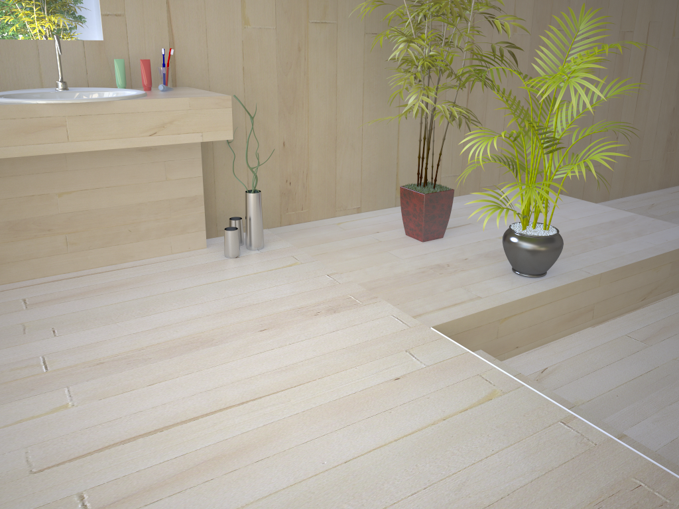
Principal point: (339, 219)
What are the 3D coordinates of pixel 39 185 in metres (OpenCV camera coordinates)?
(-1.24, -0.14, 2.43)

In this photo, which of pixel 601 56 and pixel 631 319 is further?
pixel 601 56

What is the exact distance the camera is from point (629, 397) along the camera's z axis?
2180 mm

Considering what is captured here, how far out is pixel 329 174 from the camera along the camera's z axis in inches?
132

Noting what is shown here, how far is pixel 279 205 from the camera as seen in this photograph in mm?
3226

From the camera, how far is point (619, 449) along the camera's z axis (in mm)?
1500

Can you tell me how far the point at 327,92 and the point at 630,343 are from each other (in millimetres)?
1936

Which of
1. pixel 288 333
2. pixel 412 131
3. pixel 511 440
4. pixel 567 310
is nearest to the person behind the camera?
pixel 511 440

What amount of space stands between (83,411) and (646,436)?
1.78 meters

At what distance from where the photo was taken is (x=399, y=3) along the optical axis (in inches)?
131

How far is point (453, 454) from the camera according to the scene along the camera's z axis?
1470 millimetres

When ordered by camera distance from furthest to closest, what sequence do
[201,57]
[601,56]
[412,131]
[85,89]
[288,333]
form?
1. [601,56]
2. [412,131]
3. [201,57]
4. [85,89]
5. [288,333]

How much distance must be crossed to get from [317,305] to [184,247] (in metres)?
0.89

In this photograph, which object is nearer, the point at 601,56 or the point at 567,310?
the point at 567,310

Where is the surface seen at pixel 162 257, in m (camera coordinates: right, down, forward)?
(-0.84, 0.18, 2.78)

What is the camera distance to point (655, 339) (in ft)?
8.56

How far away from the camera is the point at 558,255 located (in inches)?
99.8

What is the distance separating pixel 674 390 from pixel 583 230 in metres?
1.19

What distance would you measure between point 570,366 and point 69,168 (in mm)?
2234

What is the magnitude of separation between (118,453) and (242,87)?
76.1 inches

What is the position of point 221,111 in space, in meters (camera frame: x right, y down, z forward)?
(-0.47, -0.43, 2.36)

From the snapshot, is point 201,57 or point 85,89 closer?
point 85,89

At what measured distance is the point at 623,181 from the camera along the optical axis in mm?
4977
